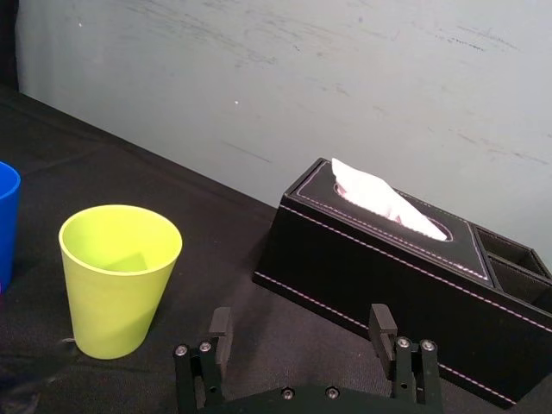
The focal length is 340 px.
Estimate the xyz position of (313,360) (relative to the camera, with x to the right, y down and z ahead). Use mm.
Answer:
(26, 114, 261)

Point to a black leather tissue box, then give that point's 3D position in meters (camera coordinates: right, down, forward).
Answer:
[404, 266], at (0.095, 0.041, 0.258)

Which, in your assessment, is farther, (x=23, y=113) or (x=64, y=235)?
(x=23, y=113)

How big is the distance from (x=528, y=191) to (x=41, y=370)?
676mm

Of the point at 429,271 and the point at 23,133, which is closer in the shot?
the point at 429,271

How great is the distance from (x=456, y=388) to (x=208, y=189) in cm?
33.5

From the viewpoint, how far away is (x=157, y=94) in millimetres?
737

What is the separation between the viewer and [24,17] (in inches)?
30.73

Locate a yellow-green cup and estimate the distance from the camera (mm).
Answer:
[118, 279], 167 mm

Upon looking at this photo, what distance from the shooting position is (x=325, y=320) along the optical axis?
0.302 m

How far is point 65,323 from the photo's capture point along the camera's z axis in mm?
223

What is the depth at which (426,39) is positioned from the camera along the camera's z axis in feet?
1.743

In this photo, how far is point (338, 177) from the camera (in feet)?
1.011

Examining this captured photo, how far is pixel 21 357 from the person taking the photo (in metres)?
0.198

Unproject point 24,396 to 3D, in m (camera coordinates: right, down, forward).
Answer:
(-0.137, 0.099, 0.181)

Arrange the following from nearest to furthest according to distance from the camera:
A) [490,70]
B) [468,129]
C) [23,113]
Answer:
[23,113] < [490,70] < [468,129]

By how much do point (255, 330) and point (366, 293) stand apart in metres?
0.094

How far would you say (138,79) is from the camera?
2.430 ft

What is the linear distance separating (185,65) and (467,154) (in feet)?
1.844
